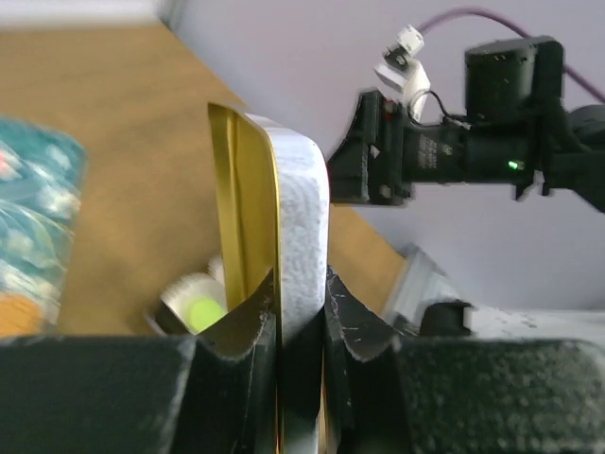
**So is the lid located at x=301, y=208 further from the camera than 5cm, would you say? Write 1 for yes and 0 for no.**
1

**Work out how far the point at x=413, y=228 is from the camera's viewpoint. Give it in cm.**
The depth is 75.3cm.

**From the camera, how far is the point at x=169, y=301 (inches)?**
That's 15.7in.

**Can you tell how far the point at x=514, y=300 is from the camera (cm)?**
Approximately 73.8cm.

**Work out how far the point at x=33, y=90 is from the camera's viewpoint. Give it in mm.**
About 468mm.

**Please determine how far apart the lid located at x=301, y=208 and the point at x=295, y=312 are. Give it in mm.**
That's roughly 27mm.

